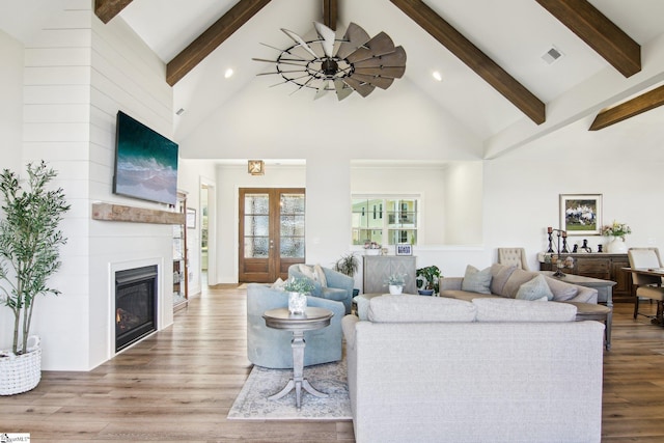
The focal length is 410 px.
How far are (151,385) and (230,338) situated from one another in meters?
1.54

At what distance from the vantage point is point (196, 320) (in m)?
6.06

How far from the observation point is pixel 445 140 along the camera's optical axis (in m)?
7.45

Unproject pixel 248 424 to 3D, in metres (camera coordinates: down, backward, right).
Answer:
(1.38, -2.81, -0.57)

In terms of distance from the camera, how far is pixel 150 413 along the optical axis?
9.82 ft

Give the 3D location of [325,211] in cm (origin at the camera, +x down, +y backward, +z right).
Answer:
(-19, -745, -12)

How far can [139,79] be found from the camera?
474cm

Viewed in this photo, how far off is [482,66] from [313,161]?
3.18 m

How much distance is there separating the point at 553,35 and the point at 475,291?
129 inches

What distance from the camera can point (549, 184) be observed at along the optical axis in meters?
7.71

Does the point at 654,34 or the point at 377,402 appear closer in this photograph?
the point at 377,402

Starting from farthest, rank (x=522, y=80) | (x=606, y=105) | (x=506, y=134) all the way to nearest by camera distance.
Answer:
(x=506, y=134) > (x=522, y=80) > (x=606, y=105)

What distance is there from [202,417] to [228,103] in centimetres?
564

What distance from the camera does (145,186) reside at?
4.74 metres

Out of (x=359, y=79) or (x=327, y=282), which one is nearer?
(x=359, y=79)

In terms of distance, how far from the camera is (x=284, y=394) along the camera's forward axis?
3.21 meters

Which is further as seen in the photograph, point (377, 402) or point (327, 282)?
point (327, 282)

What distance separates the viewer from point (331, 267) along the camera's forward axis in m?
7.40

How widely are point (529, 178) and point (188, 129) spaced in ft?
20.4

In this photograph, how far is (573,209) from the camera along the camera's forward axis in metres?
7.70

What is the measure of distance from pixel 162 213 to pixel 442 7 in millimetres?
4338

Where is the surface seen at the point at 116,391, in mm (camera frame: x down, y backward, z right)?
(1393, -3387, -1763)

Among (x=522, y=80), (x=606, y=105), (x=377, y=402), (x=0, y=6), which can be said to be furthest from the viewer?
(x=522, y=80)
